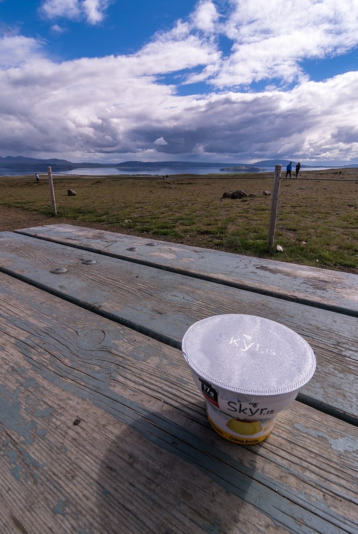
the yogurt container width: 3.5in
